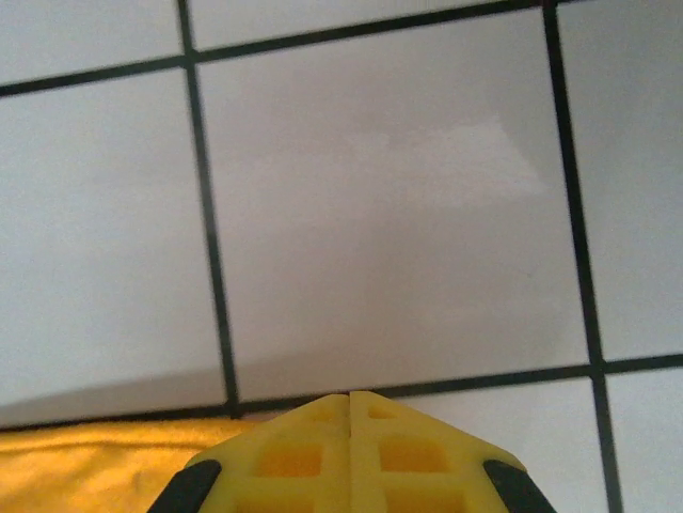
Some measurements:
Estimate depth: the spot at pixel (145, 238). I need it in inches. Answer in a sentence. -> The spot at pixel (145, 238) sits about 4.7 in away.
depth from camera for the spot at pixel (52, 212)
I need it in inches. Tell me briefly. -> 4.8 in, roughly.
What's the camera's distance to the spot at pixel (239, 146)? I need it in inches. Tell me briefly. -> 4.7 in from the camera.
